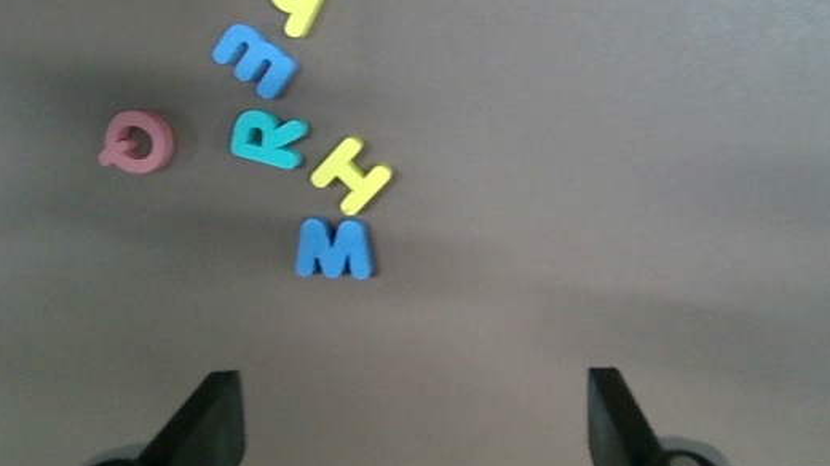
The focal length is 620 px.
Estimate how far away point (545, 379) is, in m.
0.327
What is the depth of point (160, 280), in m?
0.333
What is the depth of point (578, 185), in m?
0.306
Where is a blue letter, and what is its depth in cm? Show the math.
Location: (328, 256)
Opposite edges: (298, 245), (370, 249)
Span in pixels = √((370 - 298)² + (249 - 245)²) = 72 px
Real span ≈ 3.7 cm
Distance = focal length · real span / span in pixels = 620 · 3.7 / 72 = 31.9 cm
